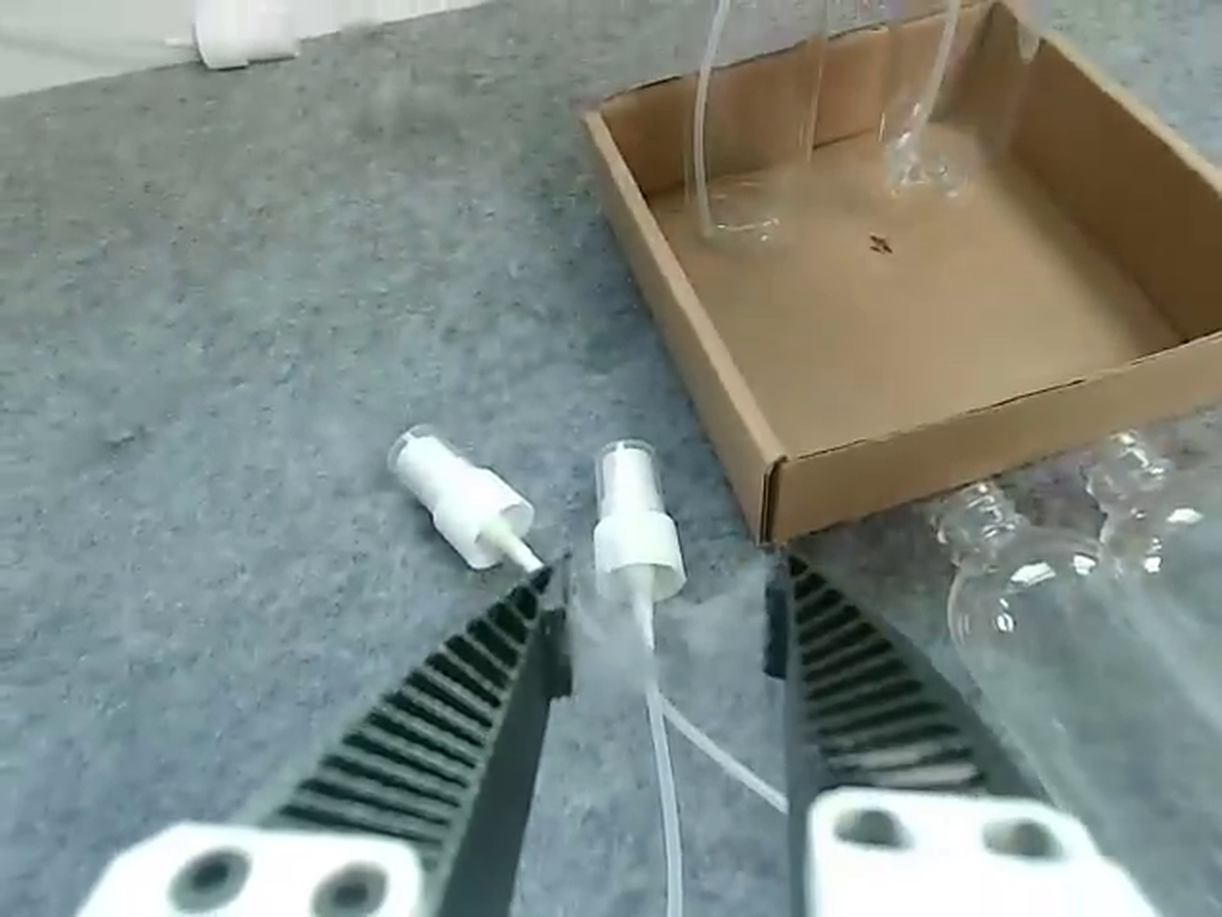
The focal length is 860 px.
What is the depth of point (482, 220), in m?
0.321
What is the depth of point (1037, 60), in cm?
28.7
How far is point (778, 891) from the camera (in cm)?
19.0
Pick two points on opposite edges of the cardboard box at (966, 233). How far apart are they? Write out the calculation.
Physical size ≈ 15.9 cm
Edges: (661, 330), (1204, 159)
Size in the image = √((1204 - 661)² + (330 - 159)²) = 569 px
